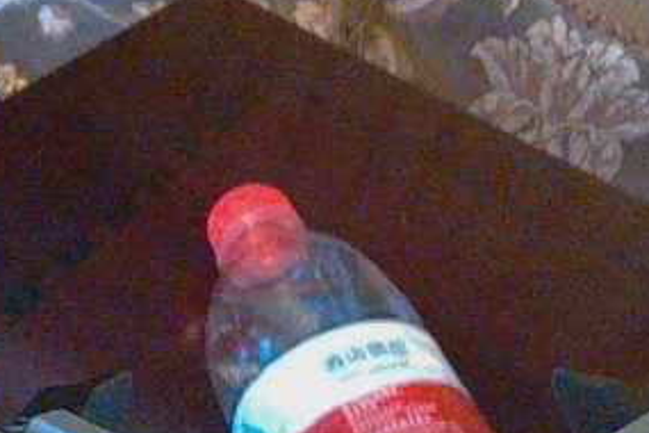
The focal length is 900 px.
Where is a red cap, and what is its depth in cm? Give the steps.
Location: (253, 226)
Opposite edges: (214, 251), (295, 210)
Size in pixels = √((295 - 214)² + (251 - 210)²) = 91 px
True size ≈ 3.1 cm
Depth = focal length · true size / size in pixels = 900 · 3.1 / 91 = 30.7 cm
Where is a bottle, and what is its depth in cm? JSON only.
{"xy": [329, 372], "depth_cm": 22.1}
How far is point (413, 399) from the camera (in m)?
0.215
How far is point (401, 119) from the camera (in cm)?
48.1
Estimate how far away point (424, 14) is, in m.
1.369
